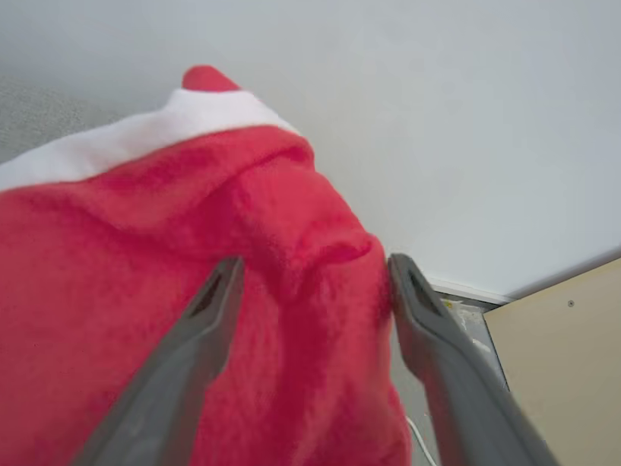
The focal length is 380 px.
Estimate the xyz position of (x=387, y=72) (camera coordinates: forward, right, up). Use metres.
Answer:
(0.364, 0.074, 0.155)

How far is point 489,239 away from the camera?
2.060 ft

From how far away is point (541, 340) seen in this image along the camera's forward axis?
2.370 ft

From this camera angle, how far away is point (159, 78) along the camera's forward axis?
1.142 ft

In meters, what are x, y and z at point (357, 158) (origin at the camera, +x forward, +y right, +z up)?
(0.452, 0.057, 0.090)

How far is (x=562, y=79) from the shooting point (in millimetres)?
384

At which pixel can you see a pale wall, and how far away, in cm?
(524, 68), 37.0 cm

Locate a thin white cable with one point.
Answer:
[421, 440]

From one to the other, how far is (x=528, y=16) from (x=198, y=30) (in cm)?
28.9

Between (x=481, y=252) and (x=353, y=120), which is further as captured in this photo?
(x=481, y=252)

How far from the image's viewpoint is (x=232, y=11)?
30.9 cm

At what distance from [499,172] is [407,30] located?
0.25 meters

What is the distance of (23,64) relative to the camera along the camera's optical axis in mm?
324

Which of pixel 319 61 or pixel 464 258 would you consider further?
pixel 464 258

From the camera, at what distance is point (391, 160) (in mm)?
459

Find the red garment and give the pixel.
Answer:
(68, 319)

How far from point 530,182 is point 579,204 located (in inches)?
5.27

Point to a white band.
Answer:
(121,144)

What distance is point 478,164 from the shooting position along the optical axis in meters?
0.48

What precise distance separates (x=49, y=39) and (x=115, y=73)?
52 millimetres

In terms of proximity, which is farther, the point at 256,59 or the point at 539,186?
the point at 539,186
